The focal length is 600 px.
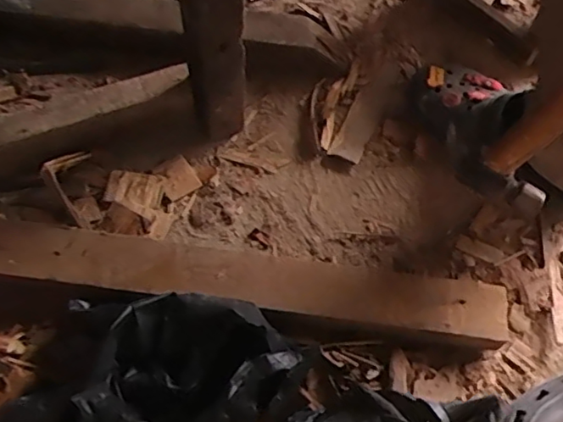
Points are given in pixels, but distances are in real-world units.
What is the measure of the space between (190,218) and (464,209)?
0.309 m

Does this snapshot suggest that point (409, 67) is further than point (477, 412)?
Yes

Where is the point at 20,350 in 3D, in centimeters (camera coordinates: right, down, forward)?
(-24.1, 12.9, 56.9)

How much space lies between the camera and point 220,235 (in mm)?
656

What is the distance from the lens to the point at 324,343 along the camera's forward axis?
57.1 centimetres

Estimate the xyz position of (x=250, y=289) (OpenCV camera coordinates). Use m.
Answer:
(-0.030, 0.076, 0.580)

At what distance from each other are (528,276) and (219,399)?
361 millimetres

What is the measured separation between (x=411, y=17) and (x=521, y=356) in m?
0.484

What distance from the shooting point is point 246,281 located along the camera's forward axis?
58.2cm

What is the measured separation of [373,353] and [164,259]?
0.730ft

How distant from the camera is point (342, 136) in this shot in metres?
0.718

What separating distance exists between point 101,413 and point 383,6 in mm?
659

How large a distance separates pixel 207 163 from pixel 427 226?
0.263 metres

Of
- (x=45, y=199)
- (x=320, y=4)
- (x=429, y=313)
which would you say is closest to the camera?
(x=429, y=313)

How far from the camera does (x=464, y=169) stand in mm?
459

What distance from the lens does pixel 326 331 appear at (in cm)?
57.1

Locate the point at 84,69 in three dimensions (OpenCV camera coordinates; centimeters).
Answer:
(-25.2, -18.2, 78.3)

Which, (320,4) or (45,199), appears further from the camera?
(320,4)

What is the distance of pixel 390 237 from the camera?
2.154 feet

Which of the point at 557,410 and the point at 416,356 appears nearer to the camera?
the point at 557,410

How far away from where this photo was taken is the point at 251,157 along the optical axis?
0.712 meters

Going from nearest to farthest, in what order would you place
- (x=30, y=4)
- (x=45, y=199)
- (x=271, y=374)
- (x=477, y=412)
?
(x=477, y=412), (x=271, y=374), (x=45, y=199), (x=30, y=4)

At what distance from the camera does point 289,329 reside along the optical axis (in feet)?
1.880
